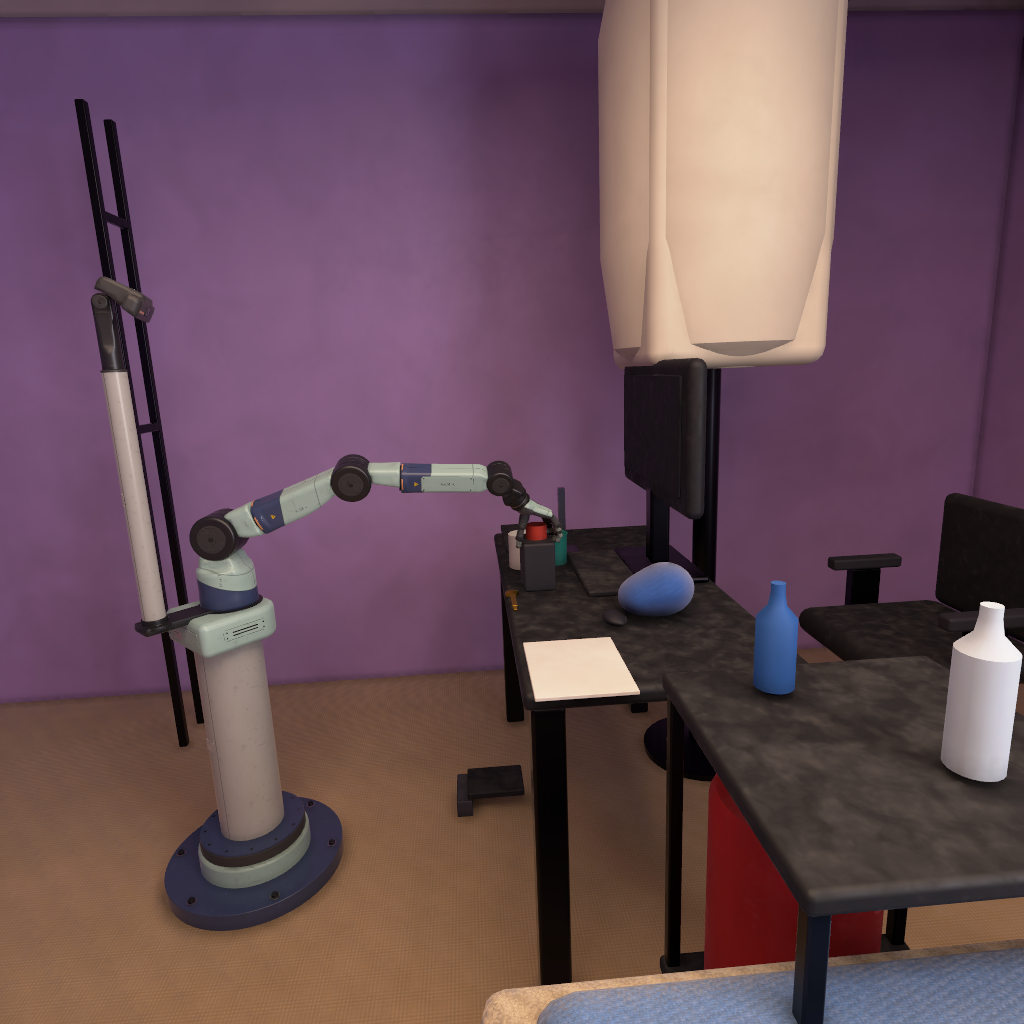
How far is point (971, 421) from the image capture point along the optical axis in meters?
2.989

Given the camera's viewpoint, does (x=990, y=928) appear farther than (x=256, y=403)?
No

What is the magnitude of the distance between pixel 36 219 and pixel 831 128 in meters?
2.810

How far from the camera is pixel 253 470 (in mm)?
2809

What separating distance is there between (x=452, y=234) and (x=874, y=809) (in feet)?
8.212

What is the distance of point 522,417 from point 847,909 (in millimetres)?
2363

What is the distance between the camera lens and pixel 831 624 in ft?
6.795

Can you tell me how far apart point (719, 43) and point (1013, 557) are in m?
1.612

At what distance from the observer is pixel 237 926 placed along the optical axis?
167.8 cm

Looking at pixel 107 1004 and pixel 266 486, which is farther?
pixel 266 486

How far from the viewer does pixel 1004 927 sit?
1.597m

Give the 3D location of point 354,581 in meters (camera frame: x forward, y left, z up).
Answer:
(2.942, 0.704, -0.311)

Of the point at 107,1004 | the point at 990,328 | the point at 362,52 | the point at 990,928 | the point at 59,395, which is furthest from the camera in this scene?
the point at 990,328

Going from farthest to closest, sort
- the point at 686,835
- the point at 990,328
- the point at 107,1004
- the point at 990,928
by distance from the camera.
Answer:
the point at 990,328 > the point at 686,835 > the point at 990,928 > the point at 107,1004

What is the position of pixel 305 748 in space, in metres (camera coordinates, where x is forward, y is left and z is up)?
(2.490, 0.781, -0.895)

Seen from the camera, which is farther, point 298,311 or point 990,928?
point 298,311

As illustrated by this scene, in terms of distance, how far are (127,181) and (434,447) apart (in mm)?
1554

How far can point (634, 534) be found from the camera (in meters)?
2.417

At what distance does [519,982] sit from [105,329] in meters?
1.742

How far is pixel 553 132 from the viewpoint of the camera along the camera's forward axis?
8.580 ft

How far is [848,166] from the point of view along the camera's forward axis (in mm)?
2721

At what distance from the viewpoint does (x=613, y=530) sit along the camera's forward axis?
248.8cm

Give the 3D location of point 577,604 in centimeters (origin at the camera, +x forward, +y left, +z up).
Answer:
(173.0, -17.2, -24.3)
